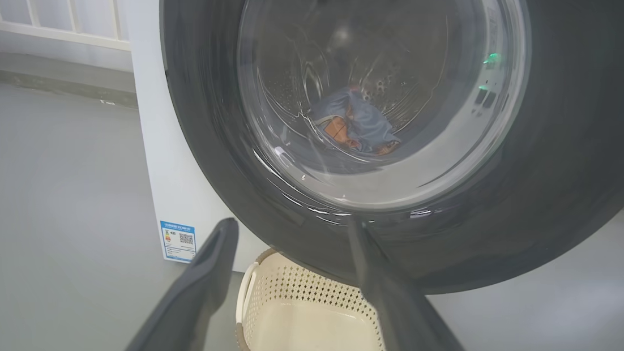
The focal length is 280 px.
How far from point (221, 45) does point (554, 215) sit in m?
0.401

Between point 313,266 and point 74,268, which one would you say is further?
point 74,268

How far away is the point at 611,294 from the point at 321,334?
3.077ft

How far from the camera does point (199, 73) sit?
0.352m

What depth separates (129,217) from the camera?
676 millimetres

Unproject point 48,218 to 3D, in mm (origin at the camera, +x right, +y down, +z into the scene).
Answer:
(-632, 102, 615)

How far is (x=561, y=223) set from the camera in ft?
0.795

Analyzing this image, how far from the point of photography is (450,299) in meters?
0.657

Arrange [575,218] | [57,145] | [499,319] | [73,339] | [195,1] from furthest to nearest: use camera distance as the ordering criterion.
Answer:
[57,145]
[499,319]
[73,339]
[195,1]
[575,218]

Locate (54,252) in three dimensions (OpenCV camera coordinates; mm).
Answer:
(-552, 165, 546)

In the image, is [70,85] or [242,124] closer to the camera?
[242,124]

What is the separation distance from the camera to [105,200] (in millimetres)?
709

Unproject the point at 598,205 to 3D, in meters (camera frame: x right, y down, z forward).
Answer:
(0.234, 0.024, 0.219)

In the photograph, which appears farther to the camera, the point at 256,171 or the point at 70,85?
the point at 70,85

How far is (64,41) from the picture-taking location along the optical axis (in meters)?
1.133

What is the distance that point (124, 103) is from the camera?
44.88 inches

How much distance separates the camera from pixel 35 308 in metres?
0.445

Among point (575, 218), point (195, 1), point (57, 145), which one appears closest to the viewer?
point (575, 218)

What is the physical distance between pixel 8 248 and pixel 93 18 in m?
0.950

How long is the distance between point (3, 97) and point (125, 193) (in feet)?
2.883

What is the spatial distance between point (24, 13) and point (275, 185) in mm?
1420

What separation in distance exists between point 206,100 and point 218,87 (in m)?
0.023

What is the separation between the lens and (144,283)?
534 mm
